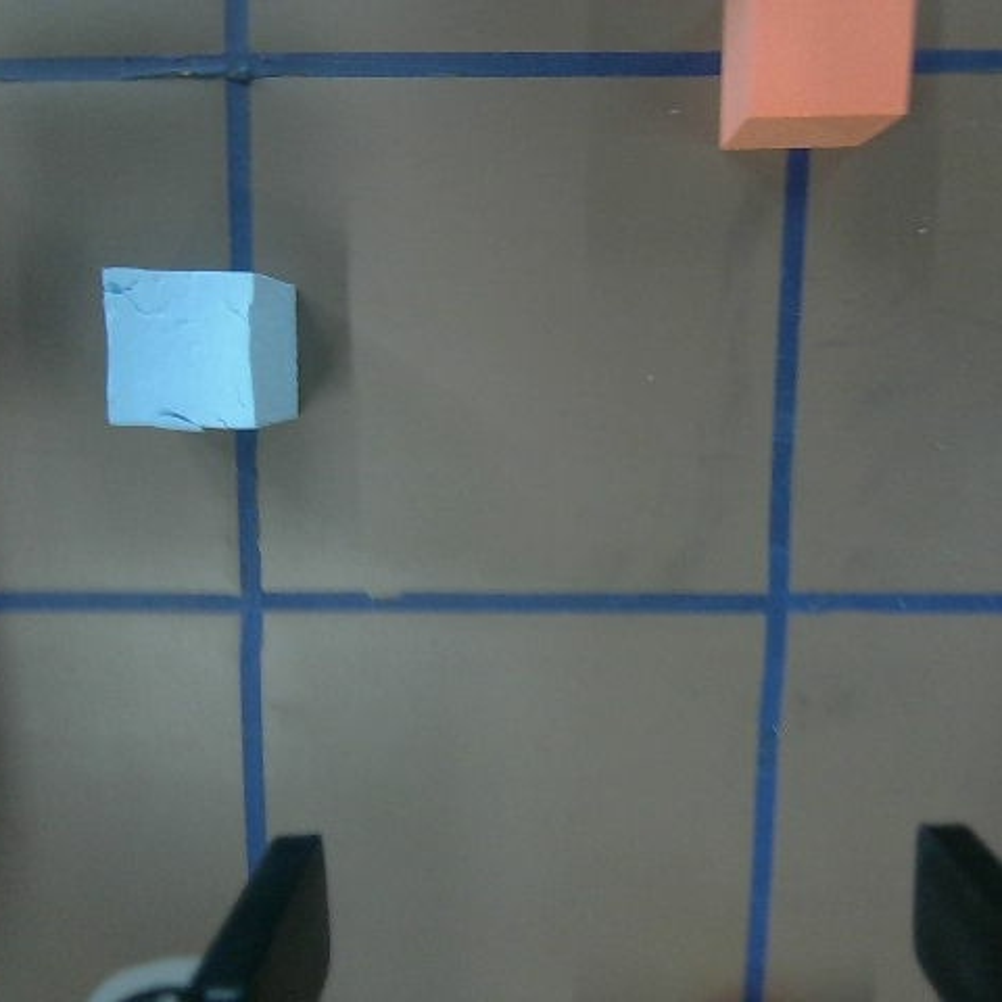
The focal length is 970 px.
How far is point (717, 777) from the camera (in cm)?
46.4
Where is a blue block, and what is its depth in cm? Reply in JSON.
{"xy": [201, 343], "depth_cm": 37.6}
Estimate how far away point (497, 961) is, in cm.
48.2
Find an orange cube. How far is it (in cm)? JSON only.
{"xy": [819, 72], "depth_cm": 35.6}
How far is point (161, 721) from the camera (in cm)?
46.4
